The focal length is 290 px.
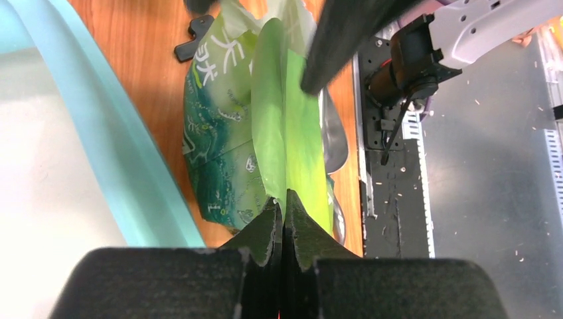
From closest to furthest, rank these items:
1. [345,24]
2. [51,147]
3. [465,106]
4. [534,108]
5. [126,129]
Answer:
[345,24]
[126,129]
[51,147]
[465,106]
[534,108]

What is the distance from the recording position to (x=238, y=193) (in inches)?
9.01

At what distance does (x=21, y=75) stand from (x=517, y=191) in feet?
2.598

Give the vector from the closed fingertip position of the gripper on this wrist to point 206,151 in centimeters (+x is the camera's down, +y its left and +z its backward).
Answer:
(-2.7, 7.2, -11.1)

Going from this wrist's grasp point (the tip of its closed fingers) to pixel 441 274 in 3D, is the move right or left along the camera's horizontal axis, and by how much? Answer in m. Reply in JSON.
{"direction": "right", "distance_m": 0.019}

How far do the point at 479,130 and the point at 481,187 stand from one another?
0.111 meters

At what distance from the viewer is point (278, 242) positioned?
83 mm

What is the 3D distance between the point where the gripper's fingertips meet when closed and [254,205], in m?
0.070

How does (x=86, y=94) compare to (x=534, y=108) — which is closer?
(x=86, y=94)

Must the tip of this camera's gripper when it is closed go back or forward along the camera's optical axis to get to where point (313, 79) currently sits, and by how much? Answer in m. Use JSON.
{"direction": "back", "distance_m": 0.048}

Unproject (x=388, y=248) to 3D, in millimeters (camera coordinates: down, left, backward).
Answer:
(130, -154, -434)

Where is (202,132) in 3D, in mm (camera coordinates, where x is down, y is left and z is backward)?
(-27, 76, -260)

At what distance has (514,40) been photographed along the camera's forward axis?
62.9cm

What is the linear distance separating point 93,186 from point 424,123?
1.657 ft

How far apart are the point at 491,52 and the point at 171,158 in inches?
26.20

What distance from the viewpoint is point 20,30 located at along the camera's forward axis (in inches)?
9.44

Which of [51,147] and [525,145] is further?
[525,145]

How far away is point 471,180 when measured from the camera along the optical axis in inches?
20.23

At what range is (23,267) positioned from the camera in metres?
0.291

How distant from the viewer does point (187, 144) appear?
28.4 cm

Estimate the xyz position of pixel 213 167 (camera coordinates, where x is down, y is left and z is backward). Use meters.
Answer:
(0.004, 0.065, -0.254)

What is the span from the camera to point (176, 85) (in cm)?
37.9

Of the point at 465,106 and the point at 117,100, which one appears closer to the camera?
the point at 117,100

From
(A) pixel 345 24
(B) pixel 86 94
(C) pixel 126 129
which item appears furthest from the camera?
(C) pixel 126 129

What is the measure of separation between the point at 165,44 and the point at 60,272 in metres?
0.298

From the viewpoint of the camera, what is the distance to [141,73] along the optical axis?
36.7cm

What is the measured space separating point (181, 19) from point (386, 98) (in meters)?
0.321
